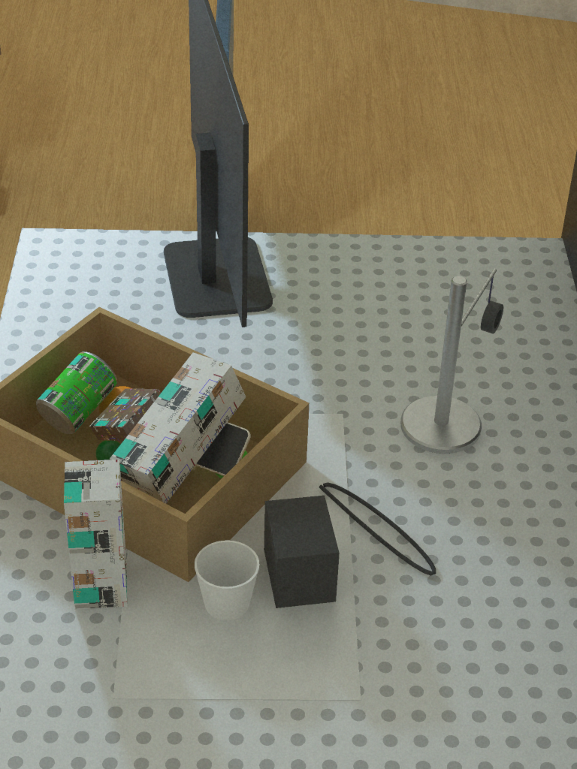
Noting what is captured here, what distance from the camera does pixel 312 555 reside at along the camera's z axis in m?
1.93

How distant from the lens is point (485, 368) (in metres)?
2.40

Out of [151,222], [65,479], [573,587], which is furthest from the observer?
[151,222]

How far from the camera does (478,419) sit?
2279 mm

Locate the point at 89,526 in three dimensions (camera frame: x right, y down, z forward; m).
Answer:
(-0.257, 0.183, 1.874)

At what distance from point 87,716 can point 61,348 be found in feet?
2.06

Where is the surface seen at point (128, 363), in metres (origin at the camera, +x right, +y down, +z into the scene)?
(-0.257, -0.033, 2.318)

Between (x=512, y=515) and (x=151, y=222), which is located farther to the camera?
(x=151, y=222)

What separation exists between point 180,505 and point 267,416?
19.1 cm

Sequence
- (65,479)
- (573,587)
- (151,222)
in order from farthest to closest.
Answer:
(151,222), (573,587), (65,479)

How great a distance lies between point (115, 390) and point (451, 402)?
1.701ft

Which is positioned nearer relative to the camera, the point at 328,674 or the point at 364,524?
the point at 328,674

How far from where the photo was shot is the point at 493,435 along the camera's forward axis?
2271mm

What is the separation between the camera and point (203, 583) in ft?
6.30

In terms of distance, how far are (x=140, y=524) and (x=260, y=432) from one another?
0.29 m

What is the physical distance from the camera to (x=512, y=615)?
1991 millimetres

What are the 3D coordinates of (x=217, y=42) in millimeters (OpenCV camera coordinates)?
(-109, -527, 2228)

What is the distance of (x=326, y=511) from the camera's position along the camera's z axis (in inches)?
78.49

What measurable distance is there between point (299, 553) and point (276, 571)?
45 millimetres

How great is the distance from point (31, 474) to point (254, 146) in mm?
2290

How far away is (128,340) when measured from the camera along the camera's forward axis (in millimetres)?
2286

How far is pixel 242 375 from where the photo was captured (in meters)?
2.18
